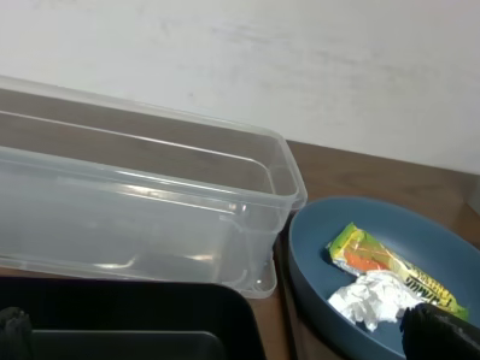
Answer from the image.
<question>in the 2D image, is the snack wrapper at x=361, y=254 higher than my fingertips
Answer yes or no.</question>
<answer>Yes.</answer>
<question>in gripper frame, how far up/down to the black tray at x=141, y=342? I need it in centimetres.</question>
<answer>Go 14.0 cm down.</answer>
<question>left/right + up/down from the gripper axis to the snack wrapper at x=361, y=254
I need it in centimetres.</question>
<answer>Move 13.8 cm right and 14.6 cm down.</answer>
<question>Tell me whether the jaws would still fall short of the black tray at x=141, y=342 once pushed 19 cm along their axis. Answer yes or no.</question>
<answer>No.</answer>
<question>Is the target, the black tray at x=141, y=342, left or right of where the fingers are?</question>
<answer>Left, judging by the image.</answer>
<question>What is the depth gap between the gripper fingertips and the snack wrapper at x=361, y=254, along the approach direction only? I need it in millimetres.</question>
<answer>233 mm.</answer>
